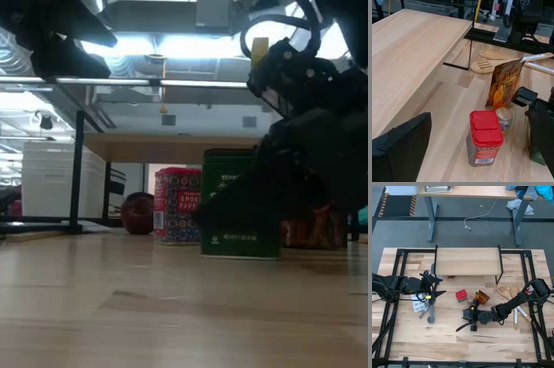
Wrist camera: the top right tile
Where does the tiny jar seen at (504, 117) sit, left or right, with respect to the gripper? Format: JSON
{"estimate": "right"}
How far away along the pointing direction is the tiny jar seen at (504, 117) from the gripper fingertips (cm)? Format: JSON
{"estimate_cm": 18.1}
